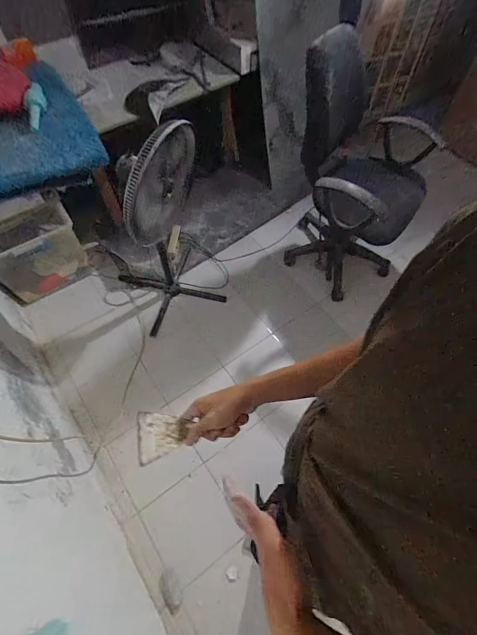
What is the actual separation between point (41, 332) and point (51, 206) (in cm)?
59.9

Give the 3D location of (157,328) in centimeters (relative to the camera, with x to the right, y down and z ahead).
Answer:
(-40.7, 5.7, 168.2)

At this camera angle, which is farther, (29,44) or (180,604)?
(29,44)

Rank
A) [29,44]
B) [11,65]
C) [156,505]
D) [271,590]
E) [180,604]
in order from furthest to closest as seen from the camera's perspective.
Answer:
[29,44]
[11,65]
[156,505]
[180,604]
[271,590]

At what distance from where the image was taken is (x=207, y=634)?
107.7cm

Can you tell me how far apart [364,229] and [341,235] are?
0.384 meters

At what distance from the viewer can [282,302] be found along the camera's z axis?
173.8 cm

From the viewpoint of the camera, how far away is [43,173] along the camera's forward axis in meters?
1.398

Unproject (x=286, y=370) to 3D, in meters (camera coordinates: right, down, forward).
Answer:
(0.076, 0.084, 0.523)

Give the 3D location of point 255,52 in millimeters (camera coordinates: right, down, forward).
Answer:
(81, -1249, 1573)

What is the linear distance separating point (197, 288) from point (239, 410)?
4.265ft

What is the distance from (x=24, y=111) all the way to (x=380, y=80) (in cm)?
148.9

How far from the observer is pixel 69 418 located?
4.549ft

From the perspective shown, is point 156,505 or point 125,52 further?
point 125,52

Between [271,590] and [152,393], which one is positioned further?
[152,393]

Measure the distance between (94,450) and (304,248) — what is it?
137.7cm

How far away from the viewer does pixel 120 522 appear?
1182mm

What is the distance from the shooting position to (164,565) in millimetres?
1181

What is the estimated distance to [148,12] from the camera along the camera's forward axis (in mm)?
1422

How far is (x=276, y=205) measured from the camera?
80.97 inches

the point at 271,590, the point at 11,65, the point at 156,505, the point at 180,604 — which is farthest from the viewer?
the point at 11,65

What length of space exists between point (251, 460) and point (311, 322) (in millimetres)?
811

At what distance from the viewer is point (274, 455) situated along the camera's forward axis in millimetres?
1841
